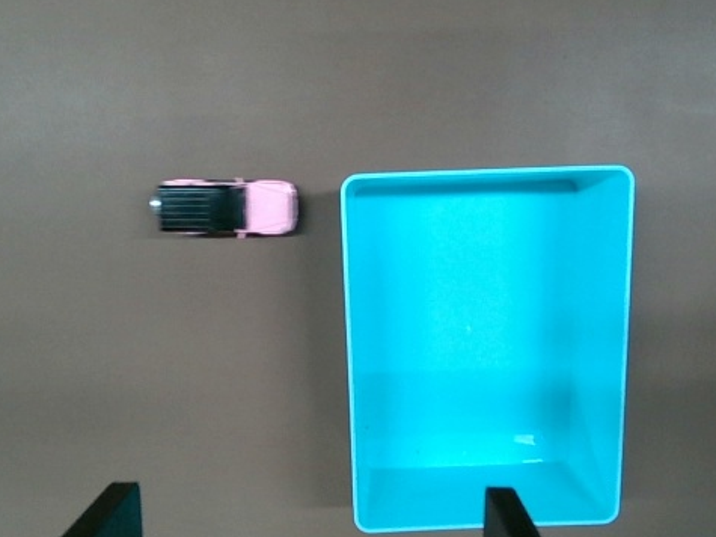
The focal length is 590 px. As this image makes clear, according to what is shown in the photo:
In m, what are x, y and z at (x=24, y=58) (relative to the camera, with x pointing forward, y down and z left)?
(0.556, -0.201, 0.318)

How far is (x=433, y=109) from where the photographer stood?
564 millimetres

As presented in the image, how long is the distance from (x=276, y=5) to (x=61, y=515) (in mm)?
580

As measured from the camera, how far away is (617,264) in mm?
503

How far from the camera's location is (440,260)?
0.588 metres

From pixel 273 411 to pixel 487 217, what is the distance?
11.68 inches

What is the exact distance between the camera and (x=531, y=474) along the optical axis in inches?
23.63

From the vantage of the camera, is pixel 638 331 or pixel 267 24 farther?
pixel 638 331

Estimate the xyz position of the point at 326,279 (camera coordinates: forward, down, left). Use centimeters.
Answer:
(59.0, 1.2, 3.2)

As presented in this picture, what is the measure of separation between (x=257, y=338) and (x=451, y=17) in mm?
365

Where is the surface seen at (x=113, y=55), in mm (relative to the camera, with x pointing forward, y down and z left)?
(556, -203, 232)

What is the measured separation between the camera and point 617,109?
564 mm

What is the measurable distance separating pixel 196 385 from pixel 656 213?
49.8 cm

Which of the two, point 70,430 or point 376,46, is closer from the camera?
point 376,46

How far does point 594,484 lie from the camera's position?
1.816ft

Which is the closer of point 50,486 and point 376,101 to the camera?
point 376,101

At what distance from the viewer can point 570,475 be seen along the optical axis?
592mm

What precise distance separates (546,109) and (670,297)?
9.06 inches

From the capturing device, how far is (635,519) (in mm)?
628

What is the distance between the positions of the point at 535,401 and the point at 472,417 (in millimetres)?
68

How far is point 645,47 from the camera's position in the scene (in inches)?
21.86
